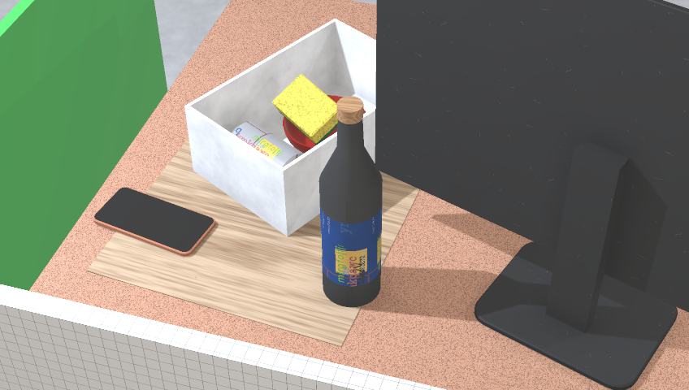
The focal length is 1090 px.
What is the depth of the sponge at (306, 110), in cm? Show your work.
Physical size ≈ 6.4 cm
Edge pixels: (294, 125), (323, 92)
Size in pixels = √((323 − 294)² + (125 − 92)²) = 44 px
Depth = focal length × physical size / size in pixels = 1090 × 6.4 / 44 = 158.5 cm
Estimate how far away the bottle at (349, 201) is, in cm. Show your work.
Physical size ≈ 7.3 cm
Edge pixels: (320, 201), (381, 201)
Size in pixels = 381 − 320 = 61 px
Depth = focal length × physical size / size in pixels = 1090 × 7.3 / 61 = 130.4 cm
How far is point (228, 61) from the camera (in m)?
1.811
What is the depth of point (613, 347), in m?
1.345
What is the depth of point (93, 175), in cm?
198.4
